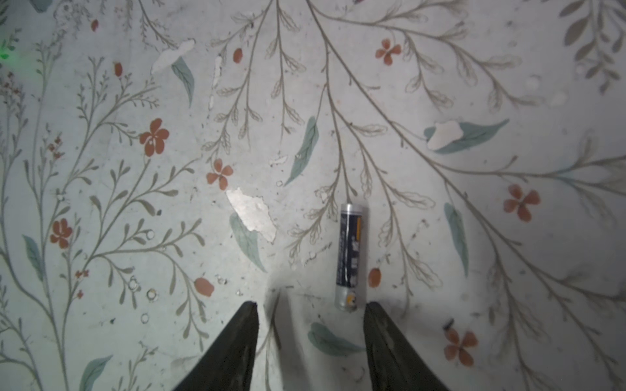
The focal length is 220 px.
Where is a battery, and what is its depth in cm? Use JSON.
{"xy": [350, 254], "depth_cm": 9.7}
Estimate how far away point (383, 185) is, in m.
0.103
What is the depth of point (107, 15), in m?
0.138
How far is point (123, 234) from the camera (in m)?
0.122
